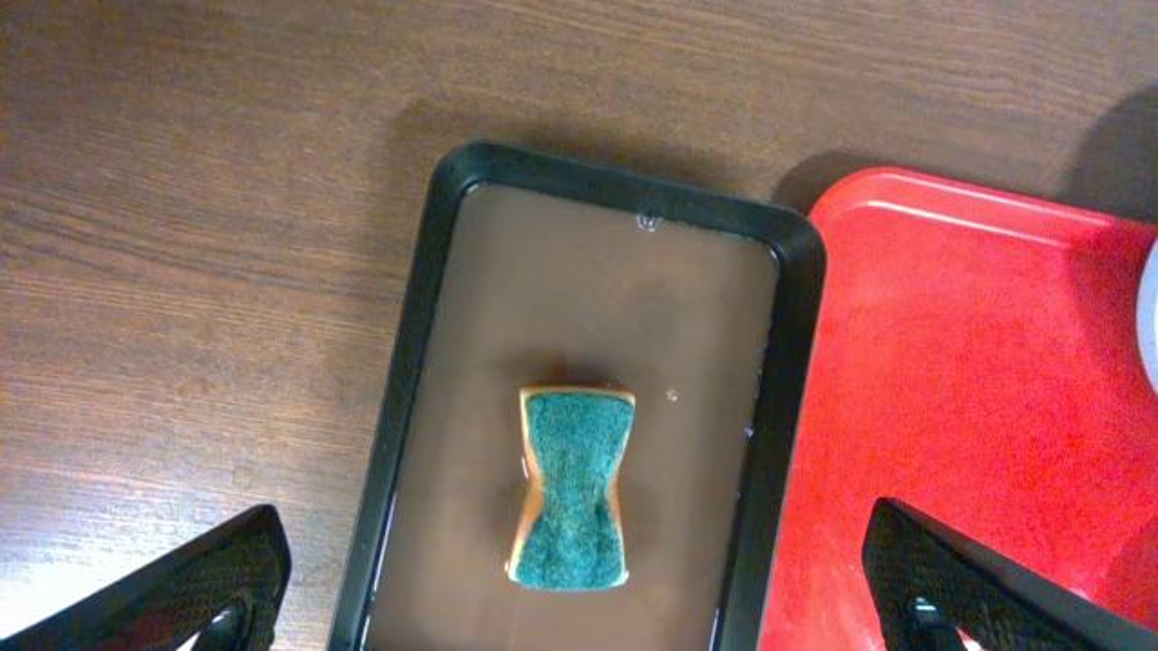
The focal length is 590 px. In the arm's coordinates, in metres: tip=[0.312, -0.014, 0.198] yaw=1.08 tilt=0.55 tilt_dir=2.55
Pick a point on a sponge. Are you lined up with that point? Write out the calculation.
Sponge: at (576, 418)
Where the gripper would land: (553, 434)
Error right in the picture ≈ 0.011 m
Error up in the picture ≈ 0.008 m
Picture right, in the arm's axes = (cos(yaw), sin(yaw)) = (cos(1.08), sin(1.08)) = (0.471, 0.882)
Picture up, in the arm's axes = (-sin(yaw), cos(yaw)) = (-0.882, 0.471)
Move = error right × picture right + error up × picture up = 0.011 × (0.471, 0.882) + 0.008 × (-0.882, 0.471) = (-0.002, 0.013) m
Goal = tip + move = (0.312, -0.014) + (-0.002, 0.013) = (0.310, -0.001) m
Distance to move = √((-0.002)² + 0.013²) = 0.013 m
Lined up (within 0.02 m)? 0.013 < 0.02, so yes
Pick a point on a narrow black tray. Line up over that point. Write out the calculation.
Narrow black tray: at (480, 163)
Where the gripper would land: (553, 434)
Error right in the picture ≈ -0.038 m
Error up in the picture ≈ 0.128 m
Picture right, in the arm's axes = (cos(yaw), sin(yaw)) = (cos(1.08), sin(1.08)) = (0.471, 0.882)
Picture up, in the arm's axes = (-sin(yaw), cos(yaw)) = (-0.882, 0.471)
Move = error right × picture right + error up × picture up = -0.038 × (0.471, 0.882) + 0.128 × (-0.882, 0.471) = (-0.131, 0.027) m
Goal = tip + move = (0.312, -0.014) + (-0.131, 0.027) = (0.181, 0.013) m
Distance to move = √((-0.131)² + 0.027²) = 0.134 m
Lined up before the move (within 0.02 m)? 0.134 ≥ 0.02, so no
